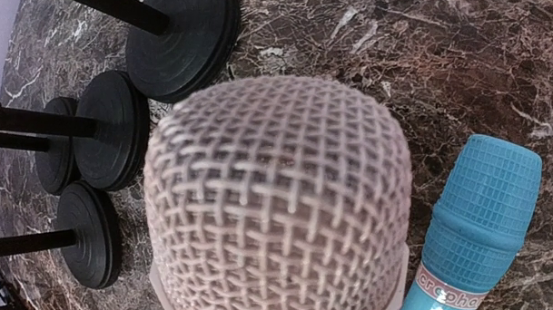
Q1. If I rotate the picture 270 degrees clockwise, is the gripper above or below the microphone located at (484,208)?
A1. below

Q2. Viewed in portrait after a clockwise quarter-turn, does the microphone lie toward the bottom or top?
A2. bottom

